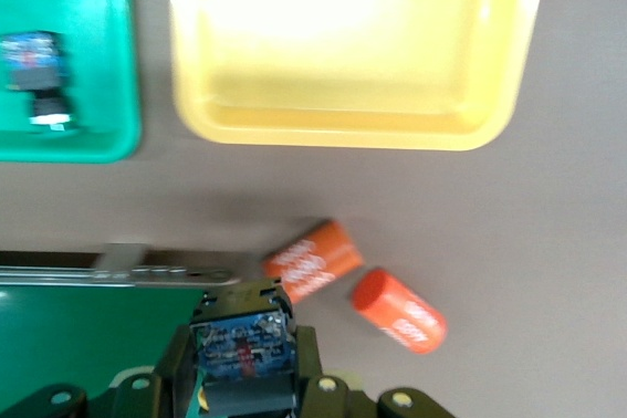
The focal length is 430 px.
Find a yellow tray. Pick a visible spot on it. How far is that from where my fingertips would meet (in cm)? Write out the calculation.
Where the fingertips would meet: at (247, 352), depth ≈ 16.4 cm
Yellow tray: at (382, 39), depth ≈ 34.4 cm
Forward = object depth - fingertip depth = 34.4 - 16.4 = 18.0 cm
Right of the fingertips ≈ 9.6 cm
Down from the fingertips ≈ -18.7 cm
Distance = sqrt(forward^2 + right^2 + down^2) = sqrt(18.0^2 + 9.6^2 + (-18.7)^2) = 27.7 cm
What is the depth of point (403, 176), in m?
0.388
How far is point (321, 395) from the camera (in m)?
0.112
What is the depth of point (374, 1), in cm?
33.4
